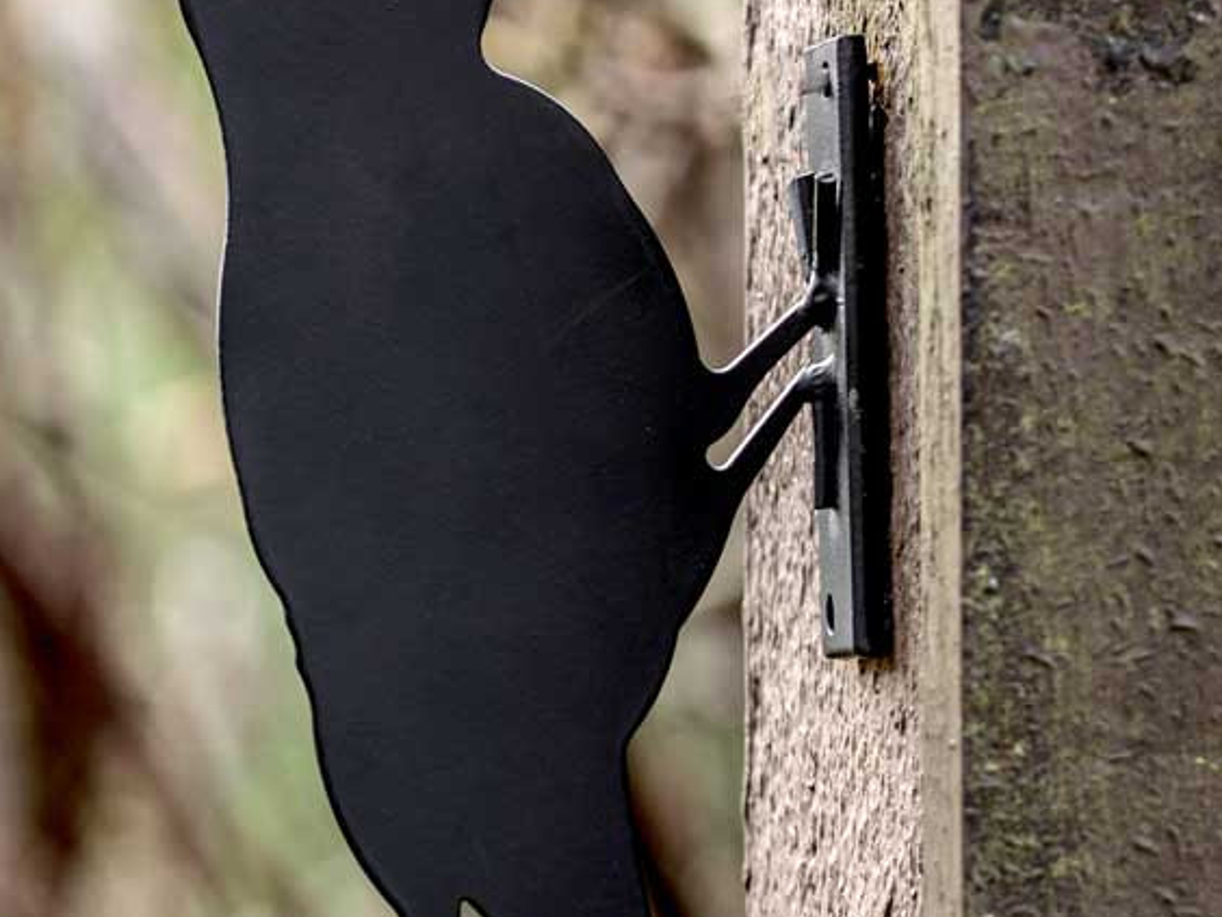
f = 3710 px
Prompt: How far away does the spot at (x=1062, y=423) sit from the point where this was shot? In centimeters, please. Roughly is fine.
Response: 52

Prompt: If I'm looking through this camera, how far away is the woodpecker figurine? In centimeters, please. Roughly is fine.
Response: 56

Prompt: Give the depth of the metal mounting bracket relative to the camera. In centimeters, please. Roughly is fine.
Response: 56

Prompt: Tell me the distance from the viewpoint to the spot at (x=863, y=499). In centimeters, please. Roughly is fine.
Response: 55

